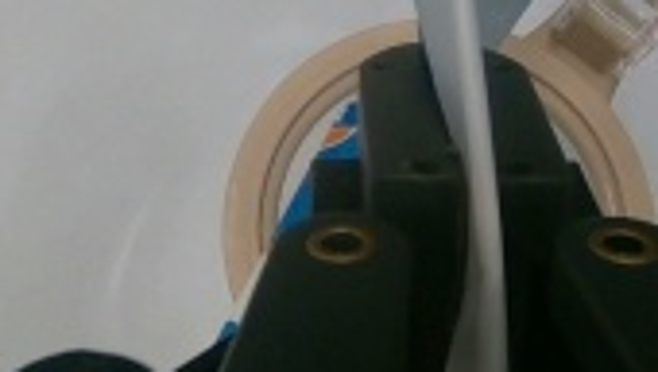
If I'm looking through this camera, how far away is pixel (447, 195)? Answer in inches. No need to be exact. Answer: ~3in
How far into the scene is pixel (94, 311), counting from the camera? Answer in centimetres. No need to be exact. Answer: ~24cm
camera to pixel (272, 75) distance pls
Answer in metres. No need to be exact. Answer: ~0.25m
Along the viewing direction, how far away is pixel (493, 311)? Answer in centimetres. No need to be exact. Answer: ~9cm
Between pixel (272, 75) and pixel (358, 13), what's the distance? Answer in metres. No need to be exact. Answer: ~0.03m
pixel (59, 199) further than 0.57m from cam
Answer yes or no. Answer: no
